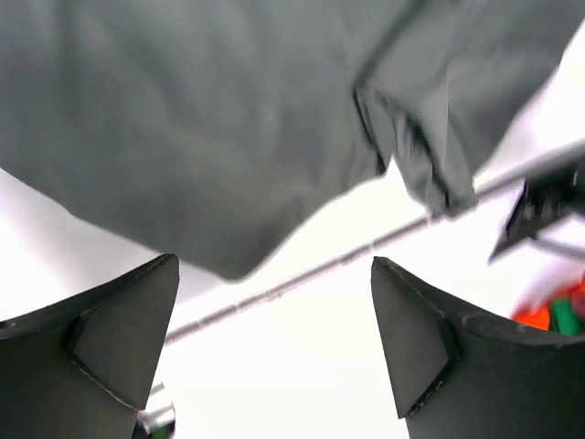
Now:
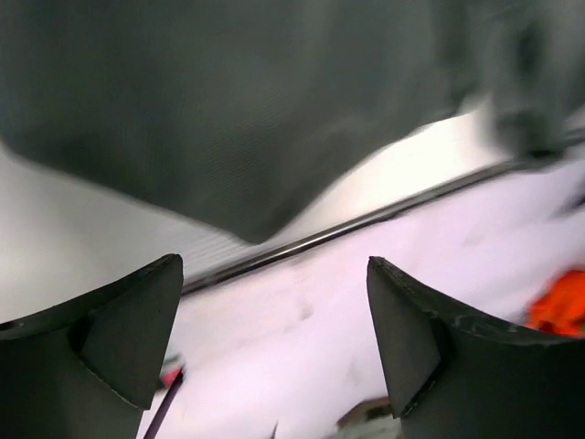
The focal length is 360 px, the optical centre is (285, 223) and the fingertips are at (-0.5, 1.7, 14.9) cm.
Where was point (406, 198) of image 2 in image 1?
[359, 246]
